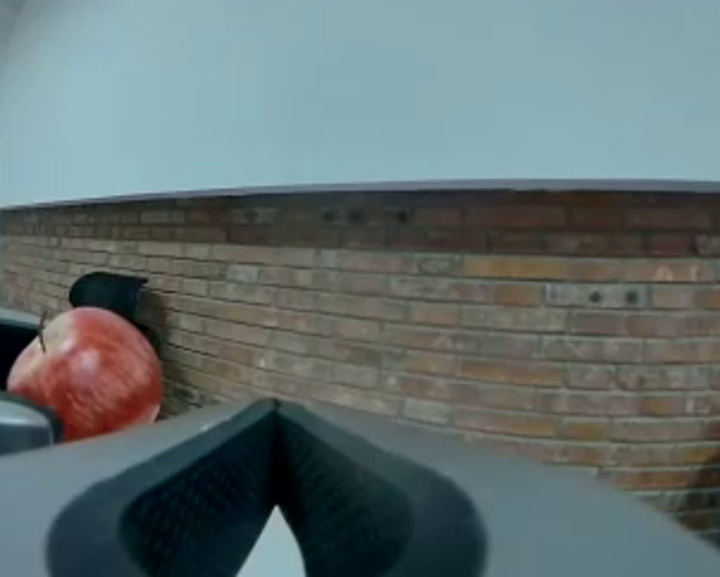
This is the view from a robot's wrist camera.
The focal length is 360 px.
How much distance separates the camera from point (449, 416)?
839 mm
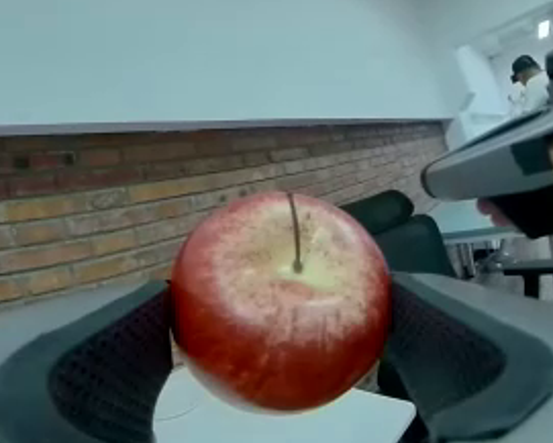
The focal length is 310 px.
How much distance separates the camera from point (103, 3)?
590 mm
